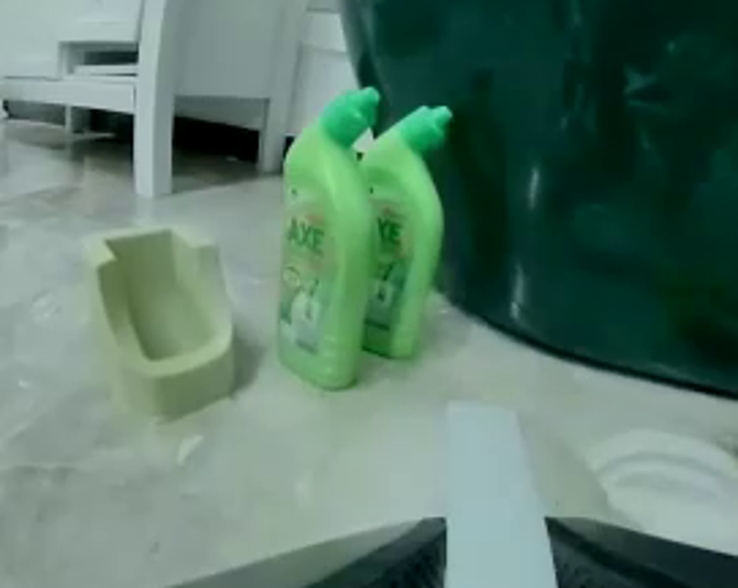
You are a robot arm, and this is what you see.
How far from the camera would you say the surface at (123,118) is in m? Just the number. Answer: 1.292
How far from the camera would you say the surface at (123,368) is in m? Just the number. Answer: 0.280
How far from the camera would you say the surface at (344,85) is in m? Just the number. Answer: 0.996
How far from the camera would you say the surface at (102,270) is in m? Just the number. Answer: 0.269
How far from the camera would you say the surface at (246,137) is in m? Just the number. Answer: 1.197
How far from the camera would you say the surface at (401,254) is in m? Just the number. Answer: 0.359
